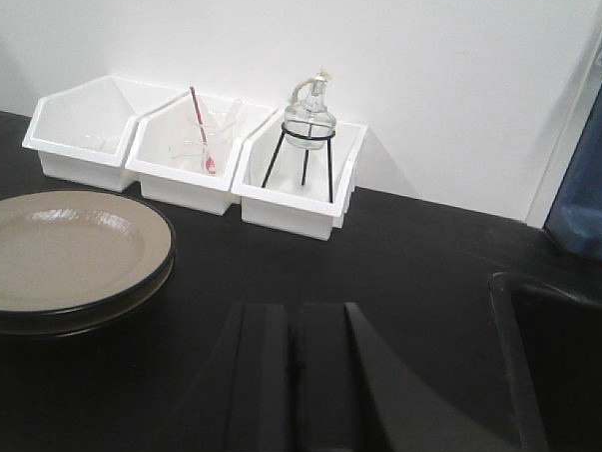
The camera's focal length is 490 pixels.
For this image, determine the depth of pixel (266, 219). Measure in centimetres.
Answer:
70.2 cm.
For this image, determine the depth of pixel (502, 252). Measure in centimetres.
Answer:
74.1 cm.
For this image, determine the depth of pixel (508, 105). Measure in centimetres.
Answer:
77.0 cm.
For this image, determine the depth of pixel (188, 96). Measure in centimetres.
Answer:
82.9 cm.
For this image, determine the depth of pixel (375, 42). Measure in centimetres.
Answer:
76.9 cm.
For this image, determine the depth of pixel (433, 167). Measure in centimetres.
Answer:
84.2 cm.
